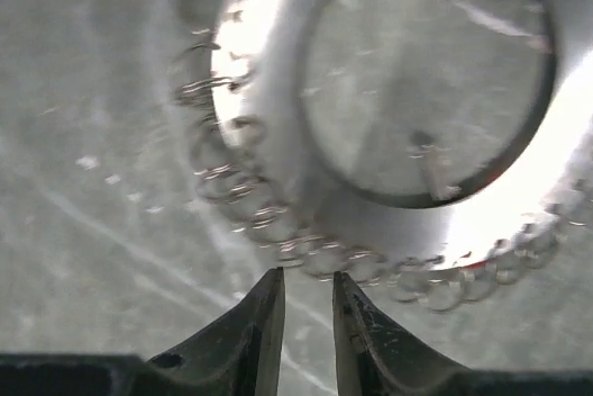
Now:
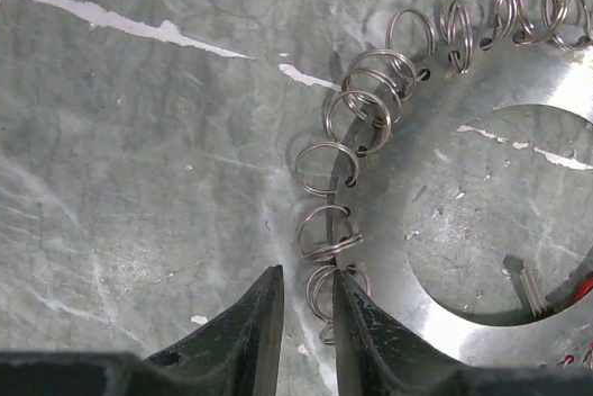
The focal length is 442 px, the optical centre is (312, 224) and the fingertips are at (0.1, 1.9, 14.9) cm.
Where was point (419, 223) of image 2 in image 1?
[316, 80]
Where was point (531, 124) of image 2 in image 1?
out of view
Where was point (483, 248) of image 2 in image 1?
[389, 119]
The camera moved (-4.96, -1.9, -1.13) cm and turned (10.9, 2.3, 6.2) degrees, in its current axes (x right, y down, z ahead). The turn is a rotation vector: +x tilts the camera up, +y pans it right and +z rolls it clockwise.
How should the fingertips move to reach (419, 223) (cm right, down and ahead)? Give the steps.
Same point in image 1: (316, 80)
Lens distortion: small
With the camera's turn undone = (316, 80) rotated by (-10.9, -2.3, -6.2) degrees = (288, 170)
Disparity in x = 288 - 419 = -131 px
Pixels from centre = 288 - 312 = -24 px
Depth = (focal length × move right - pixels from centre × move ahead) / disparity = (442 × (-4.96) - (-24) × (-1.13)) / (-131) = (-2192.32 - 27.12) / (-131) = -2219.44 / (-131) = 16.9 cm
Right of the camera = (x - centre x) × depth / focal length = (419 - 312) × 16.9 / 442 = 4.1 cm
Down from the camera = (y - centre y) × depth / focal length = (223 - 224) × 16.9 / 442 = 0.0 cm
Offset = (right, down, depth) - fingertips = (4.1, 0.0, 16.9) - (0.1, 1.9, 14.9) = (4.0, -1.9, 2.0) cm
Between the fingers? no
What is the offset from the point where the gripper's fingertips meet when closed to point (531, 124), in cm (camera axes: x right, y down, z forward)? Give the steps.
Same point in image 1: out of view, so can't triangulate
Depth ≈ 16.3 cm
Right of the camera = (x - centre x) × depth / focal length = (531 - 312) × 16.3 / 442 = 8.1 cm
Down from the camera = (y - centre y) × depth / focal length = (124 - 224) × 16.3 / 442 = -3.7 cm
Offset = (right, down, depth) - fingertips = (8.1, -3.7, 16.3) - (0.1, 1.9, 14.9) = (8.0, -5.6, 1.4) cm
Between the fingers? no
